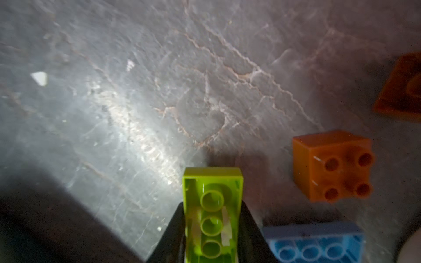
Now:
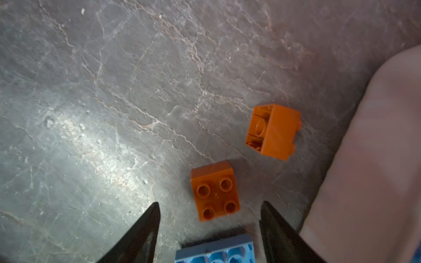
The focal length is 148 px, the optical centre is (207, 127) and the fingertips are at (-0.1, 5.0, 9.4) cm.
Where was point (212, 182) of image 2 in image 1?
[346, 153]
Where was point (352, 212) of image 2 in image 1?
out of view
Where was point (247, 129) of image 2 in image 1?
[380, 90]
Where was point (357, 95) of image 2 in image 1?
out of view
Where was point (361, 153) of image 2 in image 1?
out of view
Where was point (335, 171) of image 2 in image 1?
out of view
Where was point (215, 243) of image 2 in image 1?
[311, 227]
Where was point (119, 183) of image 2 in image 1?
[203, 145]
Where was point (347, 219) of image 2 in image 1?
out of view
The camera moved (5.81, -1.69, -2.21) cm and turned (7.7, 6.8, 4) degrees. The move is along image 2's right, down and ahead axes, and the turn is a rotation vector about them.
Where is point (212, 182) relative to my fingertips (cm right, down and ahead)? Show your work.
Same point in image 1: (346, 153)
Lens distortion: small
With the camera's turn undone = (346, 153) rotated by (-7.7, -6.8, -4) degrees = (321, 162)
Disparity in x = 321 - 212 = 109 px
Pixels from centre = 321 - 207 = 114 px
Depth = (focal length * move right - pixels from centre * move ahead) / disparity = (148 * 5.81 - 114 * (-2.21)) / 109 = (859.88 - (-251.94)) / 109 = 1111.82 / 109 = 10.2 cm
Right of the camera: about 0.3 cm
Down from the camera: about 3.5 cm
From the fingertips = (right, down, depth) - fingertips = (0.3, 3.5, 10.2) - (-0.1, 5.0, 9.4) = (0.4, -1.5, 0.8) cm
Would the fingertips close on that exact spot? maybe
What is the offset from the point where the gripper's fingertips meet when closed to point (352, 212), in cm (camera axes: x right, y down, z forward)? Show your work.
Same point in image 1: out of view, so can't triangulate
Estimated depth: about 9.8 cm
Right of the camera: about 9.6 cm
Down from the camera: about 5.3 cm
From the fingertips = (right, down, depth) - fingertips = (9.6, 5.3, 9.8) - (-0.1, 5.0, 9.4) = (9.7, 0.3, 0.4) cm
Would the fingertips close on that exact spot? no
